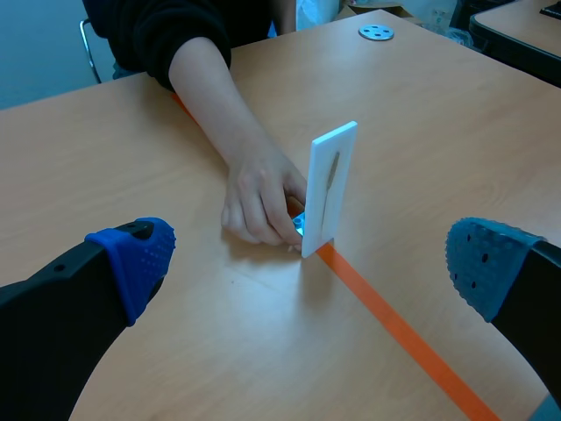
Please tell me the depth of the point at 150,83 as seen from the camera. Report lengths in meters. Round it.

0.55

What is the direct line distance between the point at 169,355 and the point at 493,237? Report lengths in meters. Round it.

0.28

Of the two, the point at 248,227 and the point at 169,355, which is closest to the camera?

point at 169,355

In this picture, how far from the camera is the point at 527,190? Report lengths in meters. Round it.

0.43

